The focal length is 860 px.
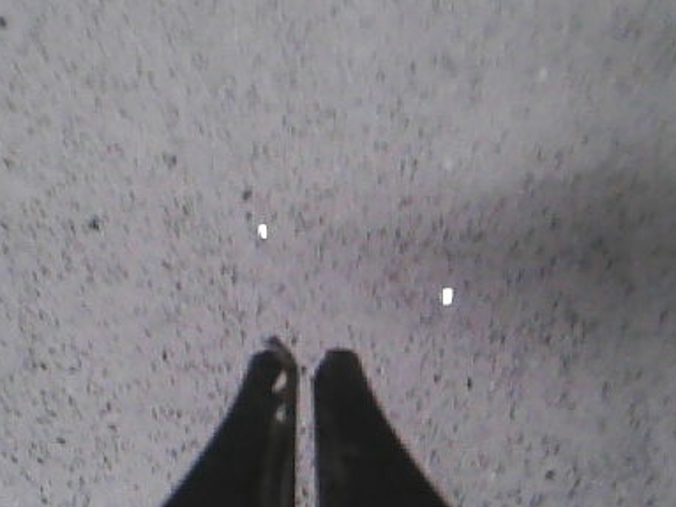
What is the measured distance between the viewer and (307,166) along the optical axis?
330 millimetres

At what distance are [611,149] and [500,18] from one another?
0.215 ft

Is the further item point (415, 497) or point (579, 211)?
point (579, 211)

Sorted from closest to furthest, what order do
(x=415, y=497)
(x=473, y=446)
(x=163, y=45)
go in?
(x=415, y=497)
(x=473, y=446)
(x=163, y=45)

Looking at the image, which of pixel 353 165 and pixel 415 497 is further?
pixel 353 165

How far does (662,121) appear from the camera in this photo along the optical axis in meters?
0.326

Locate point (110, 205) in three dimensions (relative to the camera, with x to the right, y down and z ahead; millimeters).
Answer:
(-88, -18, 331)

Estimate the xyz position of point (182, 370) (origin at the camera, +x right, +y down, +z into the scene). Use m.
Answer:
(-0.057, 0.043, 0.322)

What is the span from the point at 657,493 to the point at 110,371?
0.646 feet

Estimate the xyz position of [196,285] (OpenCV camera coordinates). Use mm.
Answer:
(-53, 12, 326)

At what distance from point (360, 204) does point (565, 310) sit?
8.3 cm

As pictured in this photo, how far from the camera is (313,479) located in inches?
3.78

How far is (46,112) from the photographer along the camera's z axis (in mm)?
338

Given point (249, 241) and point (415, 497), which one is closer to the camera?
point (415, 497)

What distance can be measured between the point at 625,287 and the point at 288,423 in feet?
0.809

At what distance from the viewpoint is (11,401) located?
1.061 ft

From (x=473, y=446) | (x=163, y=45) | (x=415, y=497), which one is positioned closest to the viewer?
(x=415, y=497)

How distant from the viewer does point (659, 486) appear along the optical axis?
12.22 inches

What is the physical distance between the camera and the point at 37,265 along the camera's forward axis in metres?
0.330

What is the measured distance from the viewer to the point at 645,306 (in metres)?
0.318

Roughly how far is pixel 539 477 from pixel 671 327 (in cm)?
7.1

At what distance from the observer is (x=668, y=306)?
0.318 meters

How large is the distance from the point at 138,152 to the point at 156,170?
0.034 feet
